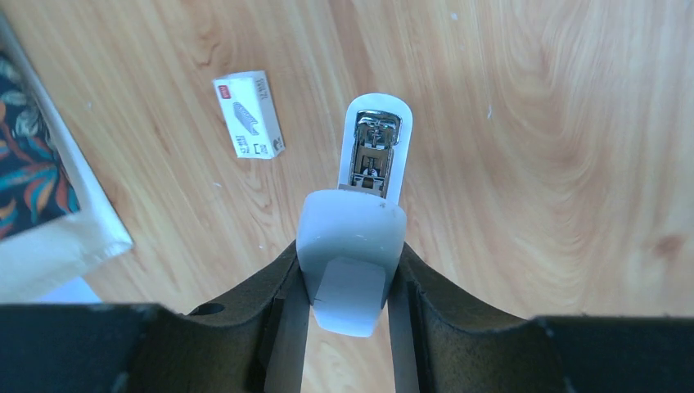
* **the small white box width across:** 3.3 cm.
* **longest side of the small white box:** 5.5 cm.
